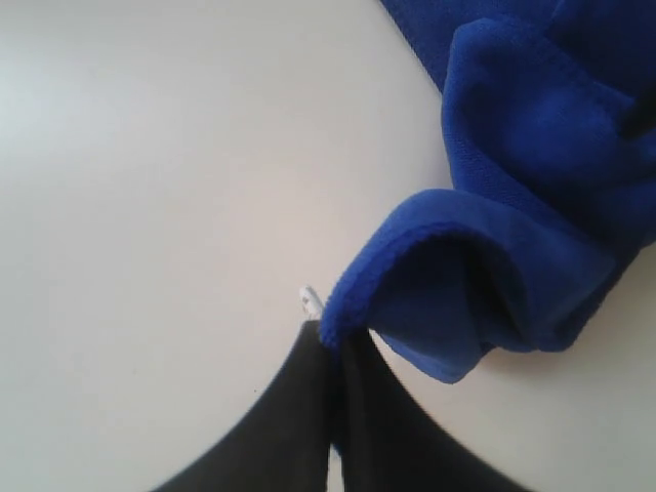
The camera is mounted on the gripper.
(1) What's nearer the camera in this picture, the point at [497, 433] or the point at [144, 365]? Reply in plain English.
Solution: Looks like the point at [497, 433].
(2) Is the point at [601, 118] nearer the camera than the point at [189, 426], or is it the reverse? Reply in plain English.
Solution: The point at [601, 118].
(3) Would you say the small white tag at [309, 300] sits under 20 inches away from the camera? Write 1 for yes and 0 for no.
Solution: 1
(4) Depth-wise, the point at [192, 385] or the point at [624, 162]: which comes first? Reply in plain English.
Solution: It's the point at [624, 162].
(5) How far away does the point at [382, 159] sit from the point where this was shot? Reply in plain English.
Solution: Its depth is about 10.3 inches.
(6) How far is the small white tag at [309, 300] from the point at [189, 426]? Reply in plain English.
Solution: Looks like 4.6 inches.
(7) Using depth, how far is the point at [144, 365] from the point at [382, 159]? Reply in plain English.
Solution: Straight line: 7.8 inches.
